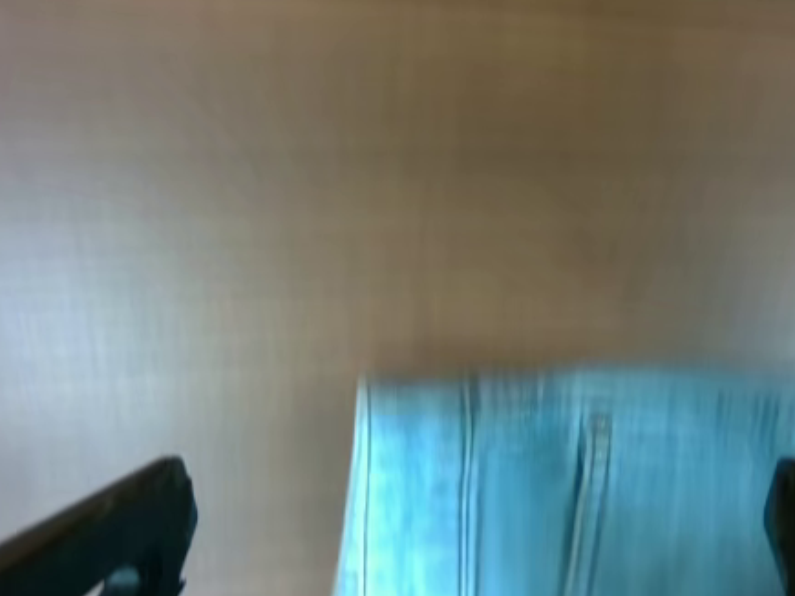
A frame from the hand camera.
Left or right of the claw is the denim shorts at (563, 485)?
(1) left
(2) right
2
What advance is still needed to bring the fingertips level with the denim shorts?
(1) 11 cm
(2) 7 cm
1
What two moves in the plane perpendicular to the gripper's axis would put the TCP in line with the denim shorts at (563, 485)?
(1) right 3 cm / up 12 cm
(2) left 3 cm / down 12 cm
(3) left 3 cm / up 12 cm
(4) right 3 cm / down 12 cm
4
